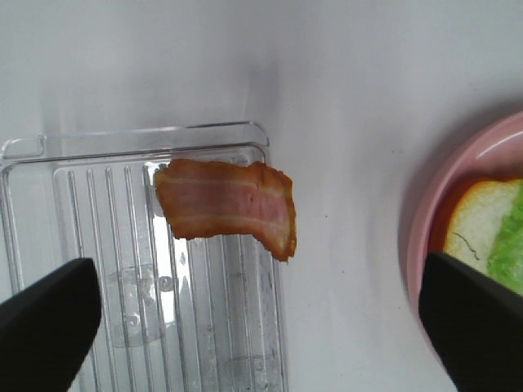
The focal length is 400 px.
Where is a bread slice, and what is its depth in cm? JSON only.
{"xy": [475, 222], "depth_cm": 25.3}
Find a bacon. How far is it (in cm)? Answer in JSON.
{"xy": [209, 199], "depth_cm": 25.0}
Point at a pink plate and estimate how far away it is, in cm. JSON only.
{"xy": [493, 153], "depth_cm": 26.6}
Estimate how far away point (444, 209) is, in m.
0.258
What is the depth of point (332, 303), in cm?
27.1
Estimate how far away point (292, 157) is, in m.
0.261
